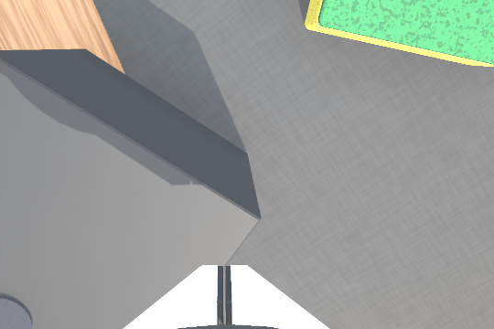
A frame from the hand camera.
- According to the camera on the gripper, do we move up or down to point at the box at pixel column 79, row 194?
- Up
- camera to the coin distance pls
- 160 millimeters
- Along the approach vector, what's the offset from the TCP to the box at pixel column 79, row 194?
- 34 millimeters
